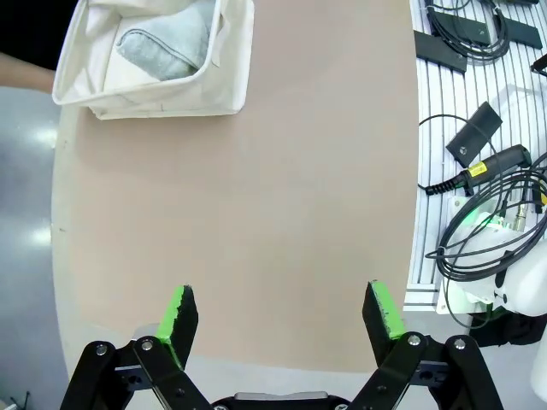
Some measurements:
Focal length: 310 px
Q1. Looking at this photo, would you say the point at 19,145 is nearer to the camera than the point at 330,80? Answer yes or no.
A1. No.

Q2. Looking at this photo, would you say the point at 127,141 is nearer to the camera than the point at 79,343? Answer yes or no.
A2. Yes.

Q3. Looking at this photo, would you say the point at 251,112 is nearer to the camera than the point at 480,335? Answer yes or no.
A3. Yes.

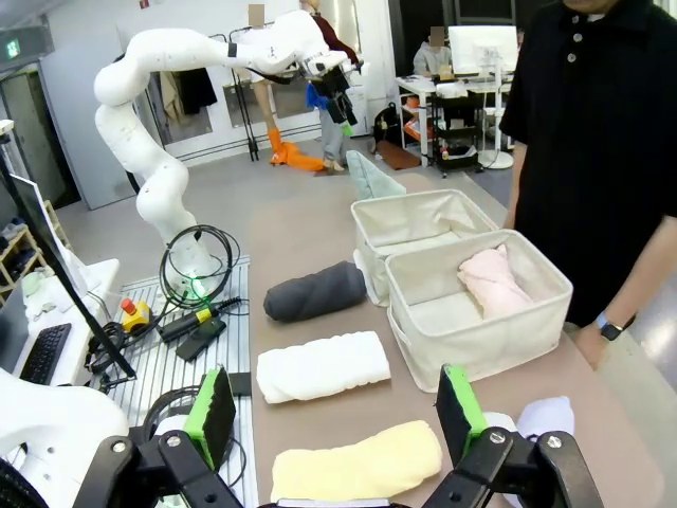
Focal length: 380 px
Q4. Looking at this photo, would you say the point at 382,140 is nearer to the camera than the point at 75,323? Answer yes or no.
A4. No.

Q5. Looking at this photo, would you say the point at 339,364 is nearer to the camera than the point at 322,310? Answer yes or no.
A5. Yes.

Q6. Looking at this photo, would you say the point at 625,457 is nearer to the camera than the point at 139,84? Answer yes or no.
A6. Yes.

